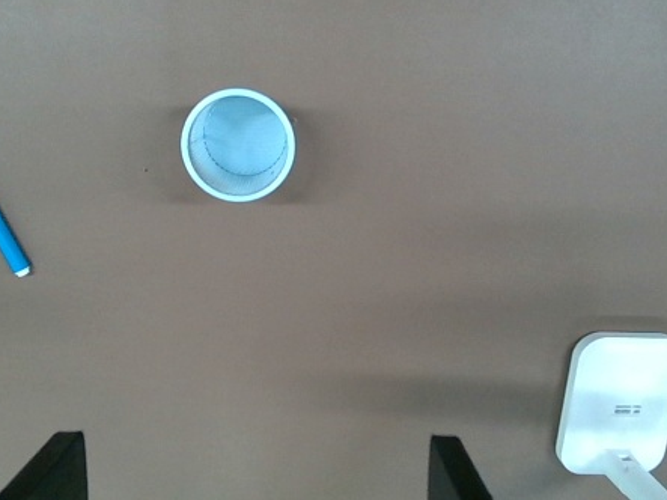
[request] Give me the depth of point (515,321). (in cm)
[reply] about 63 cm
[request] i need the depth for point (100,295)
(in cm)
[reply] about 58 cm
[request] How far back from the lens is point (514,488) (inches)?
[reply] about 27 in
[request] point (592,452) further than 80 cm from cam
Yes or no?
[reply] no
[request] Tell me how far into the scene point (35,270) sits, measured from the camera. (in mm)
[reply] about 570 mm
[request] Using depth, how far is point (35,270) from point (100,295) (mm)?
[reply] about 69 mm
